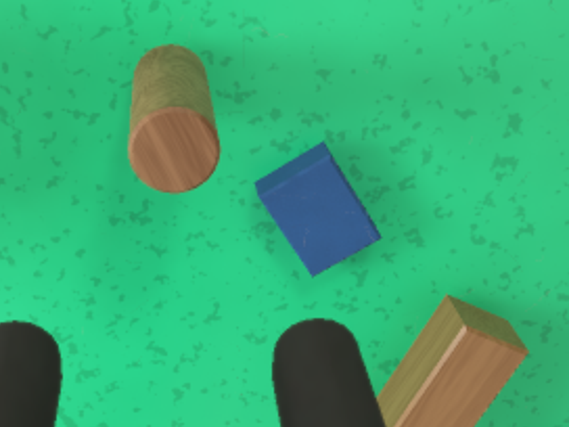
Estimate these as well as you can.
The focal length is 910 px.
The depth at the block near [316, 210] is 33.5 cm.
Looking at the cylinder near [172, 122] and the surface at [323, 40], what sits nearer the lens is the cylinder near [172, 122].
In camera coordinates, the surface at [323, 283] has a depth of 36.6 cm.
Measured from the camera, the surface at [505, 82] is 34.1 cm away.
